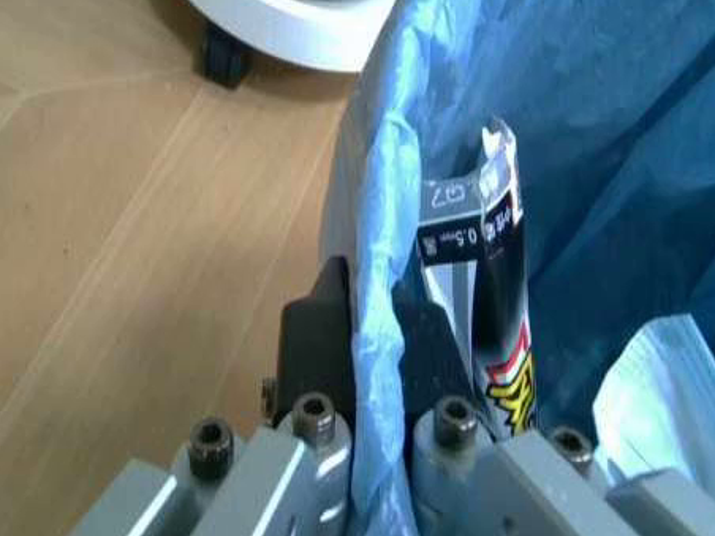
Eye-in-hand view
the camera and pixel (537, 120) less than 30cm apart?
Yes.

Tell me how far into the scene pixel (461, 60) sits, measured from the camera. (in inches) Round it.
It's about 6in away.

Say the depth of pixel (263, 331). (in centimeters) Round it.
About 46cm.

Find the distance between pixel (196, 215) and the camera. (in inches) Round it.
Looks like 19in.

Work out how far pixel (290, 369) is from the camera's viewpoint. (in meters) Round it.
It's about 0.10m away.

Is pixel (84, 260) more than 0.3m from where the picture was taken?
Yes.

